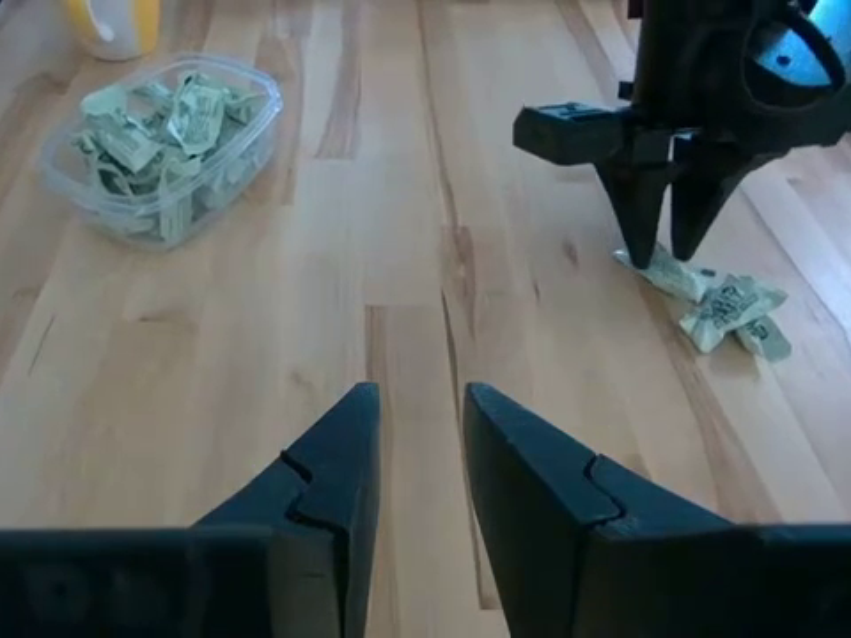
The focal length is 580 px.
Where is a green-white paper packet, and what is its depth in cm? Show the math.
Pixel: (743, 300)
Opposite edges: (718, 288), (743, 324)
Size in the image = √((743 − 718)² + (324 − 288)²) = 44 px
True size ≈ 2.5 cm
Distance from the camera = focal length × true size / size in the image = 580 × 2.5 / 44 = 33.0 cm
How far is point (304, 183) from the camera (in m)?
0.379
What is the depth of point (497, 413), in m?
0.094
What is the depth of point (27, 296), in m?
0.310
